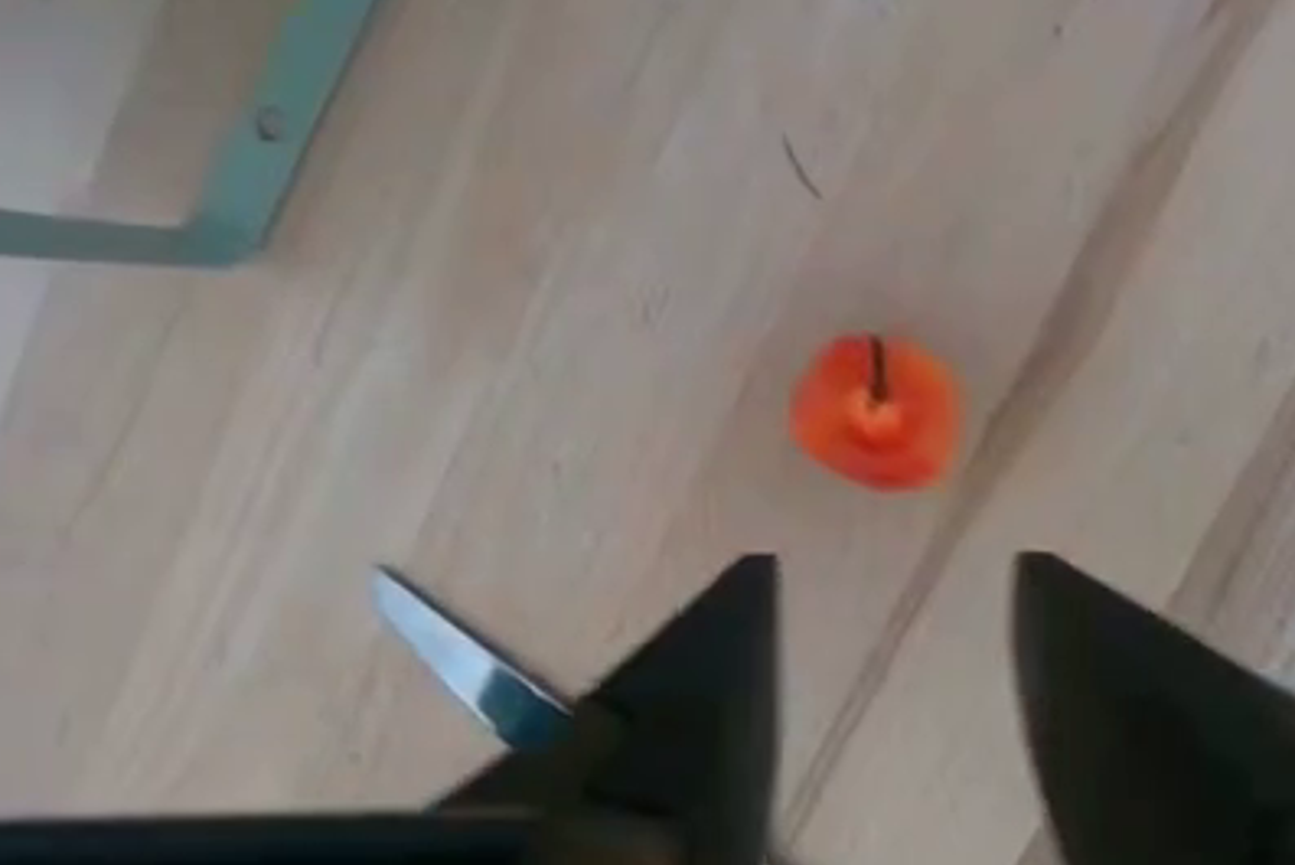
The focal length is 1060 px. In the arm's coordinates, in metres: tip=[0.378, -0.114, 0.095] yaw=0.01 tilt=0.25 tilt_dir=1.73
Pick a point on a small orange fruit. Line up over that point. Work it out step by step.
Small orange fruit: pixel (879, 419)
Going straight down, the gripper lands at: (867, 467)
Offset right in the picture ~ 0.002 m
Offset up in the picture ~ 0.009 m
Picture right, in the arm's axes = (cos(yaw), sin(yaw)) = (cos(0.01), sin(0.01)) = (1.000, 0.010)
Picture up, in the arm's axes = (-sin(yaw), cos(yaw)) = (-0.010, 1.000)
Move = offset right * picture right + offset up * picture up = 0.002 * (1.000, 0.010) + 0.009 * (-0.010, 1.000) = (0.002, 0.009) m
Goal = tip + move = (0.378, -0.114) + (0.002, 0.009) = (0.380, -0.105) m
Distance to move = sqrt(0.002**2 + 0.009**2) = 0.009 m
Already lined up (within 0.02 m)? 0.009 < 0.02, so yes
